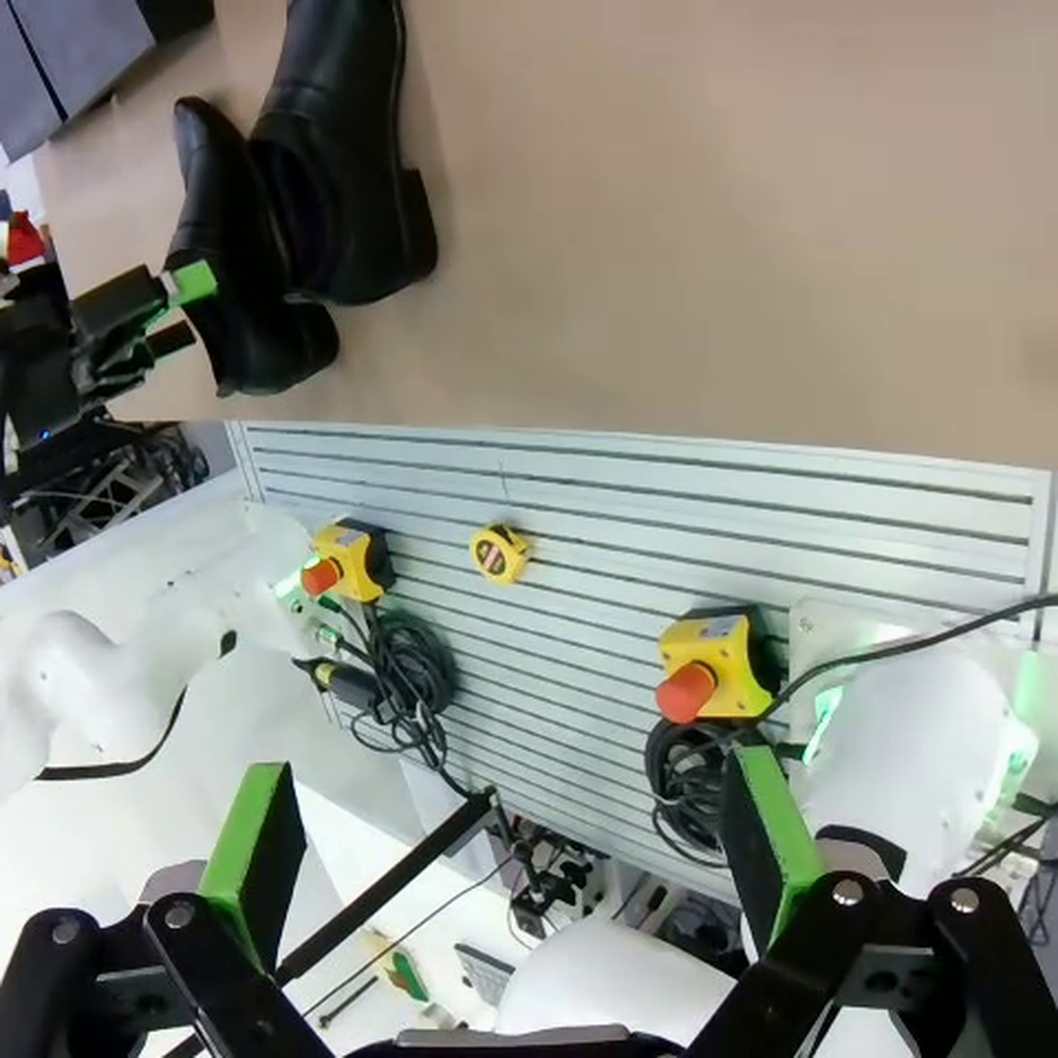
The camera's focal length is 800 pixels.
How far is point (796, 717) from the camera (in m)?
0.626
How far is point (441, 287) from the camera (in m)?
0.522
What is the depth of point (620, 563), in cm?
72.1
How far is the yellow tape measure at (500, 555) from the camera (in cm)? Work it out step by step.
Real span ≈ 6.0 cm
Edges: (500, 525), (500, 583)
Span in the image = 583 − 525 = 58 px
Distance from the camera = focal length × real span / span in the image = 800 × 6.0 / 58 = 82.8 cm
